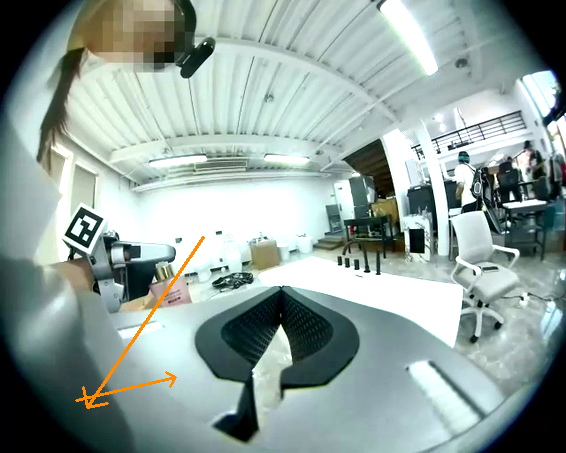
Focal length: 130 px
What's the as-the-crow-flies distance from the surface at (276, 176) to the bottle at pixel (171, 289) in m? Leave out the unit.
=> 4.06
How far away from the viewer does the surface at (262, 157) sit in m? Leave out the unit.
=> 3.08
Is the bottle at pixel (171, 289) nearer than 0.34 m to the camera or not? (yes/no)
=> yes
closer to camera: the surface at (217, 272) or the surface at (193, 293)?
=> surface at (193, 293)
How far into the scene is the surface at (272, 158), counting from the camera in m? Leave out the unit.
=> 2.81
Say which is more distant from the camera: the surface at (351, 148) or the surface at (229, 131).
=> surface at (351, 148)
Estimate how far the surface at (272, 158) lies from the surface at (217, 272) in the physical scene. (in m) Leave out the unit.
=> 3.13
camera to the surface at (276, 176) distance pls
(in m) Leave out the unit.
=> 3.95
